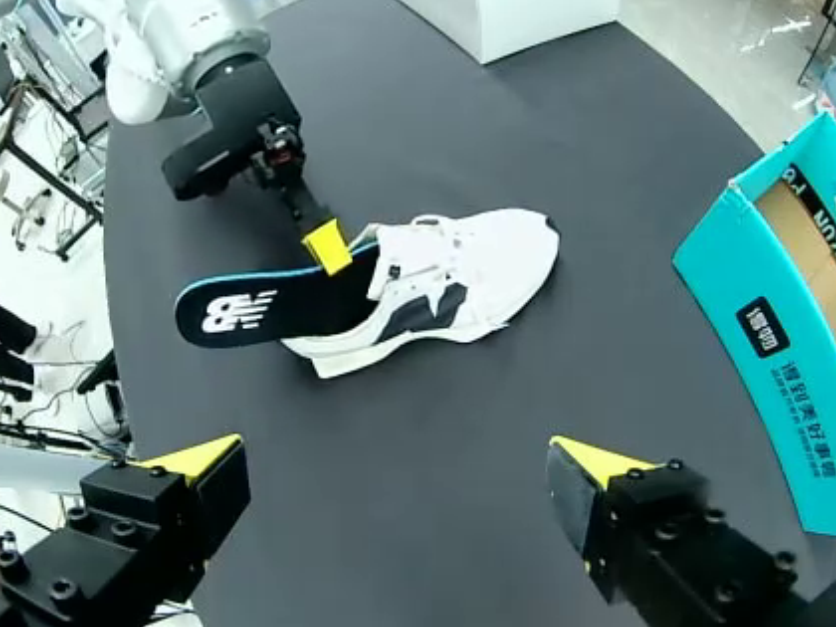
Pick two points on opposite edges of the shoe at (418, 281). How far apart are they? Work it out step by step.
Real size ~ 10.8 cm
Endpoints: (404, 225), (433, 337)
Size in the image = sqrt((433 - 404)**2 + (337 - 225)**2) = 116 px
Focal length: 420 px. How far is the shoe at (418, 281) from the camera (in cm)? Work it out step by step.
Depth = focal length * real size / size in the image = 420 * 10.8 / 116 = 39.1 cm
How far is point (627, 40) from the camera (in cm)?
54.3
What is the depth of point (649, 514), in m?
0.063
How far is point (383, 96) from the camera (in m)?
0.569
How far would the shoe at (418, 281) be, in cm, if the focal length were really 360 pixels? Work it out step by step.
Depth = focal length * real size / size in the image = 360 * 10.8 / 116 = 33.5 cm
